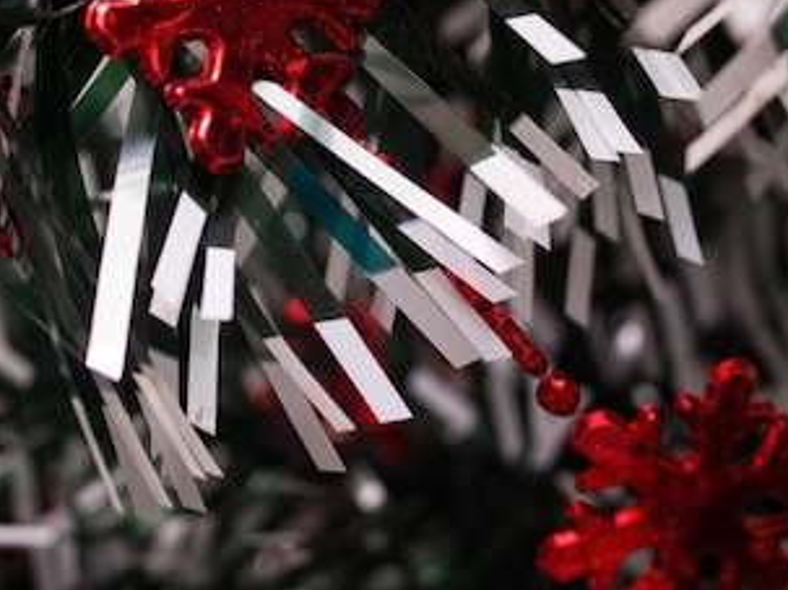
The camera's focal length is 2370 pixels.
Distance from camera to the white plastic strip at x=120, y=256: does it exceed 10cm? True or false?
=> True
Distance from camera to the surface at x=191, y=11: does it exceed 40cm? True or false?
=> False
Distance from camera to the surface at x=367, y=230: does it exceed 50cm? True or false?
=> False
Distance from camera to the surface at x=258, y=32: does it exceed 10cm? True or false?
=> True
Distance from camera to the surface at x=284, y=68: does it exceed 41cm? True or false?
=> False
